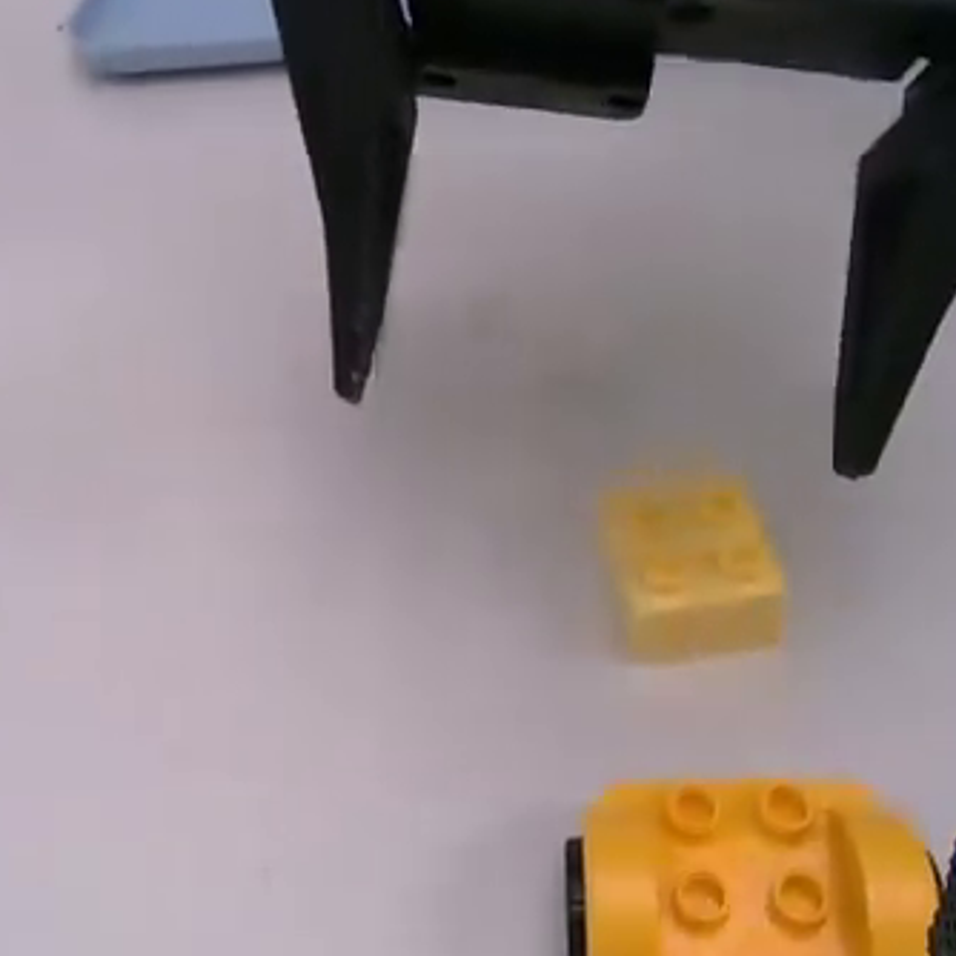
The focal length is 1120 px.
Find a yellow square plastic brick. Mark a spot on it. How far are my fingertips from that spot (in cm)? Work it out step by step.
Where the fingertips would meet: at (405, 891), depth ≈ 9.5 cm
Yellow square plastic brick: at (696, 579), depth ≈ 23.7 cm
Forward = object depth − fingertip depth = 23.7 − 9.5 = 14.2 cm
Right of the fingertips ≈ 6.2 cm
Down from the fingertips ≈ -1.5 cm
Straight-line distance = √(forward² + right² + down²) = √(14.2² + 6.2² + (-1.5)²) = 15.6 cm
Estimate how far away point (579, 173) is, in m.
0.381
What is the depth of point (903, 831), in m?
0.184
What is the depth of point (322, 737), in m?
0.244
